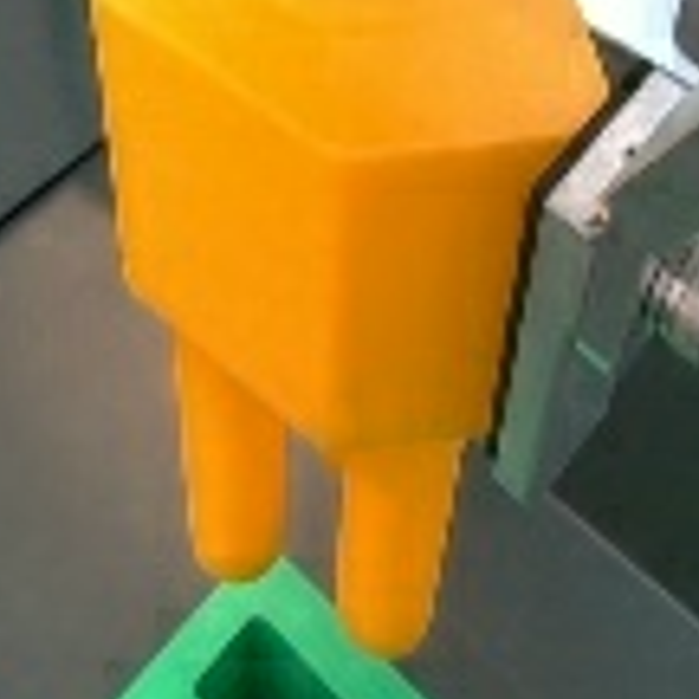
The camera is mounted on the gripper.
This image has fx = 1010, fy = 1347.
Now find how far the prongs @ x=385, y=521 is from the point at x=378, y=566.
0.9 centimeters
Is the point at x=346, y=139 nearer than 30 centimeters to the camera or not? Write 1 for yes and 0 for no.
1
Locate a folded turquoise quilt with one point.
not visible
